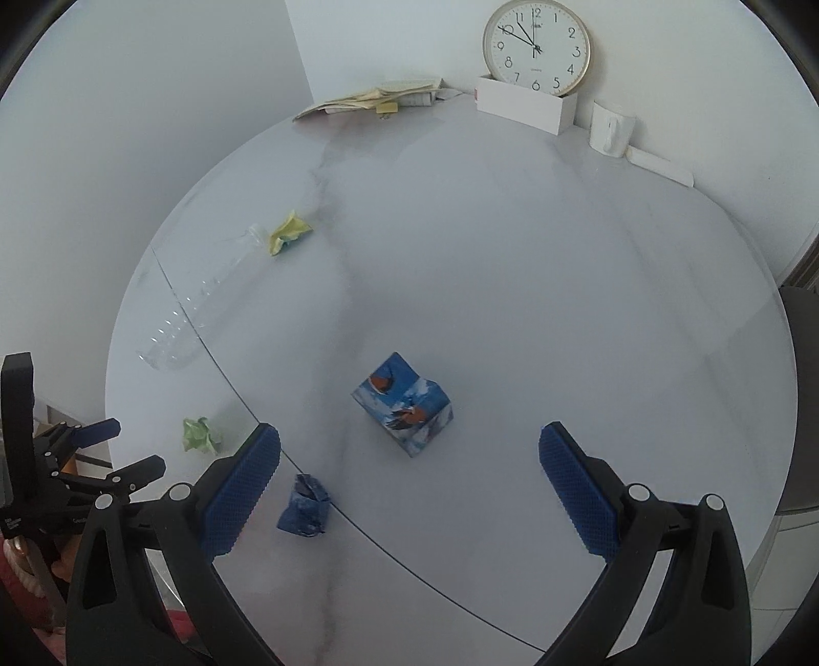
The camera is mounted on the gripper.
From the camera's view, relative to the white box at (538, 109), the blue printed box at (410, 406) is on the left.
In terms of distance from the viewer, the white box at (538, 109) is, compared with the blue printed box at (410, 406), farther.
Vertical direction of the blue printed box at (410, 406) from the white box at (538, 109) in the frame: down
